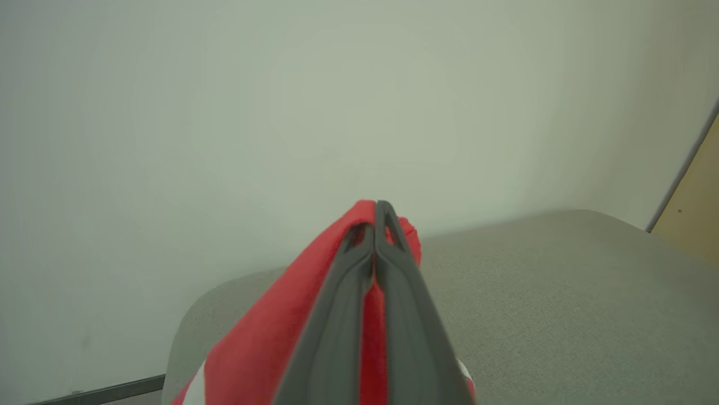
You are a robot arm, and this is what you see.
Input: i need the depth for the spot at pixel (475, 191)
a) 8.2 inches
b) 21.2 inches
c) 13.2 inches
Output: b
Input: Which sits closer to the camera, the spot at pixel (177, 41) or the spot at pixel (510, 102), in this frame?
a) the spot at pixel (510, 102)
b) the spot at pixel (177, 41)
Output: b
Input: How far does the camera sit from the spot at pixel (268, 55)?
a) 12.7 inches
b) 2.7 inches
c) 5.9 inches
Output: a
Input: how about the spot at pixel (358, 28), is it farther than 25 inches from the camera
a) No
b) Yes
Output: a
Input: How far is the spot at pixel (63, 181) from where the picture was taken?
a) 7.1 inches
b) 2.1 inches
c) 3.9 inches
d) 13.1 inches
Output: d
